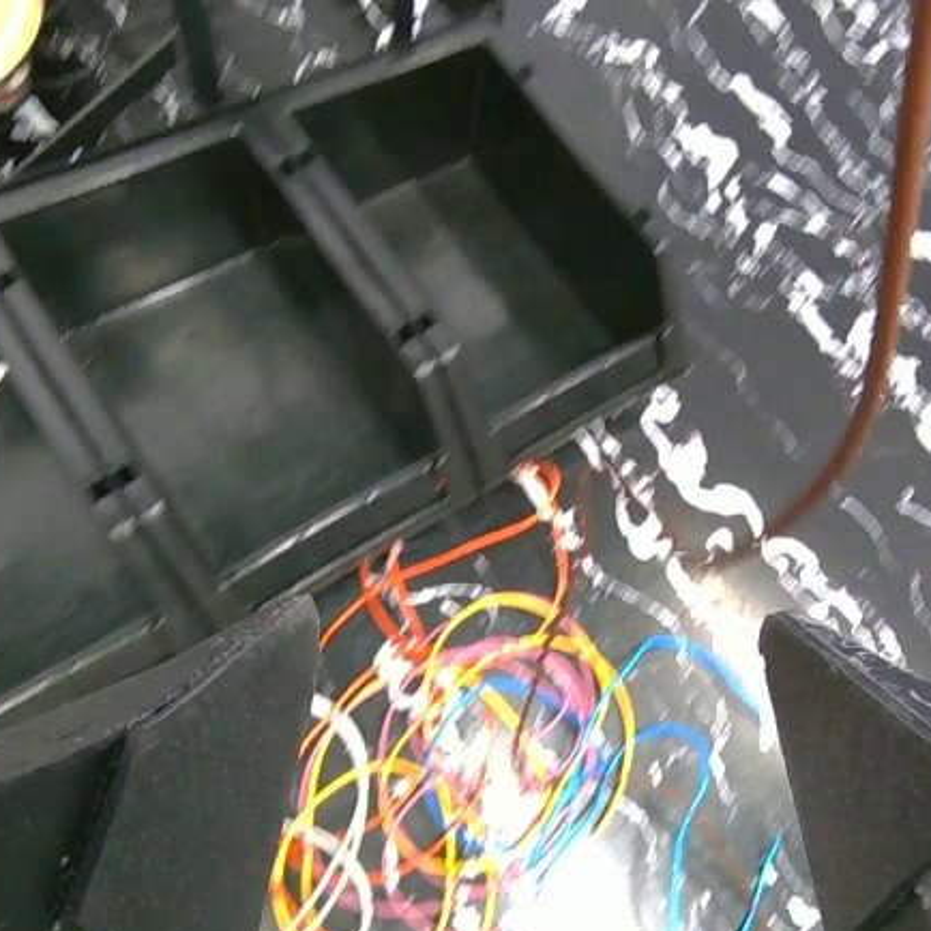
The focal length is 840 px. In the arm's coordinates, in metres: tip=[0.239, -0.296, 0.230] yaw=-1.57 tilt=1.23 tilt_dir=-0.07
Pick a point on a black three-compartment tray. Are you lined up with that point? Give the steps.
Black three-compartment tray: at (213, 359)
Where the gripper would land, going straight down: (450, 747)
Gap right in the image ≈ -0.118 m
Gap up in the image ≈ 0.169 m
Image right, in the arm's axes = (cos(yaw), sin(yaw)) = (cos(-1.57), sin(-1.57)) = (0.001, -1.000)
Image up, in the arm's axes = (-sin(yaw), cos(yaw)) = (1.000, 0.001)
Move = gap right × image right + gap up × image up = -0.118 × (0.001, -1.000) + 0.169 × (1.000, 0.001) = (0.169, 0.118) m
New position = tip + move = (0.239, -0.296) + (0.169, 0.118) = (0.408, -0.178) m
Length of the move = √(0.169² + 0.118²) = 0.206 m
Lined up (within 0.02 m)? 0.206 ≥ 0.02, so no
